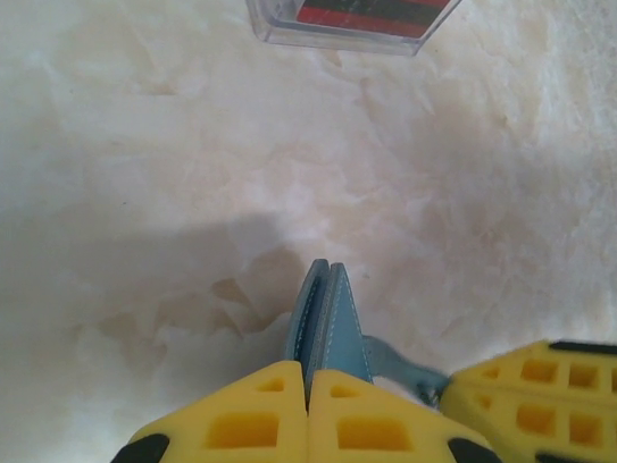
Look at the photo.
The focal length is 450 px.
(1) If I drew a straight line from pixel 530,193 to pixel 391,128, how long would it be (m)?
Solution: 0.14
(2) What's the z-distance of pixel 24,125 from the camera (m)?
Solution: 0.12
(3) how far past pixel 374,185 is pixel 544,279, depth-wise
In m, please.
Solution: 0.10
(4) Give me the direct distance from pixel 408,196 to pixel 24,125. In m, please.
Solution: 0.16
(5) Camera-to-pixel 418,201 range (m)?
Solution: 0.22
